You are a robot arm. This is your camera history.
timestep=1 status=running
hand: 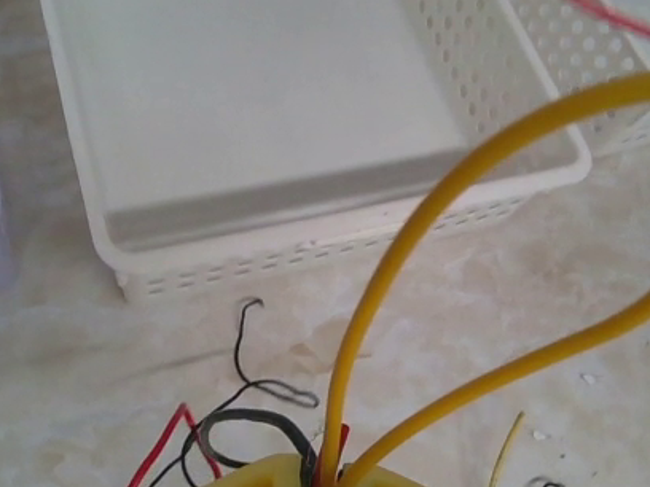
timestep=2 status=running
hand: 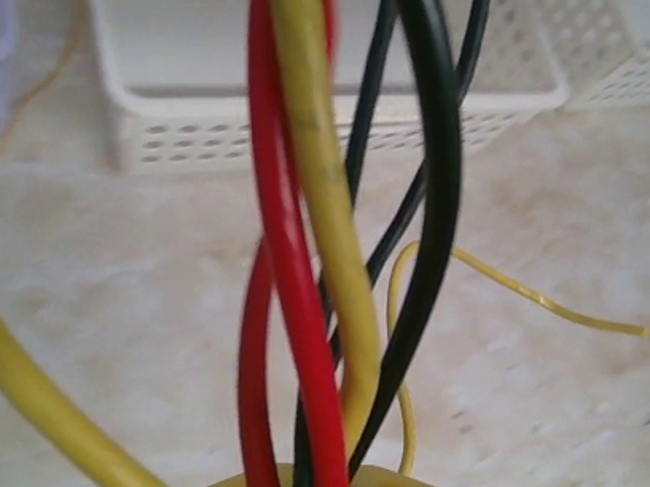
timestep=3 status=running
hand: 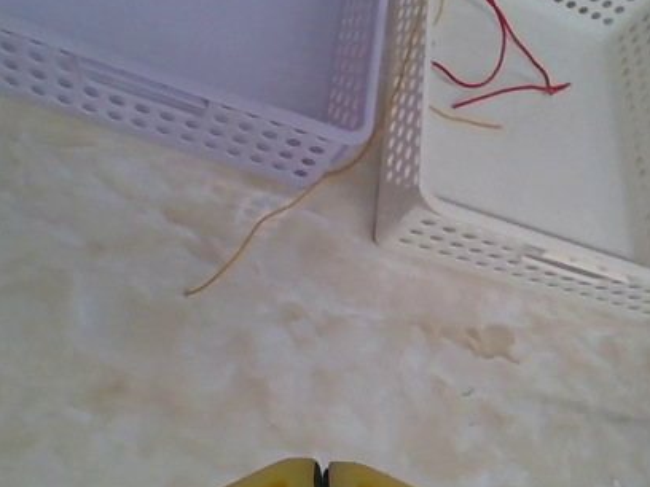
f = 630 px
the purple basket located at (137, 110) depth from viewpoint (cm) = 36.5
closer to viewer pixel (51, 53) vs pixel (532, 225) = pixel (51, 53)
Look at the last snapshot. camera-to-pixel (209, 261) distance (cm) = 38.3
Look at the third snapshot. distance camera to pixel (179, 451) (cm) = 33.0
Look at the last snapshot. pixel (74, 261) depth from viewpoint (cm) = 35.3
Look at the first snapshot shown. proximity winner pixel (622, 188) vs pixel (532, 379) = pixel (532, 379)
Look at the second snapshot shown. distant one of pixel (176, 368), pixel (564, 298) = pixel (564, 298)
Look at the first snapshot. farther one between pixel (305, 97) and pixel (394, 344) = pixel (305, 97)
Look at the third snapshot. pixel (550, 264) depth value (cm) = 41.3
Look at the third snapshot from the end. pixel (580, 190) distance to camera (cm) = 43.2
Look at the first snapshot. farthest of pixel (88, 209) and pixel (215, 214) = pixel (215, 214)
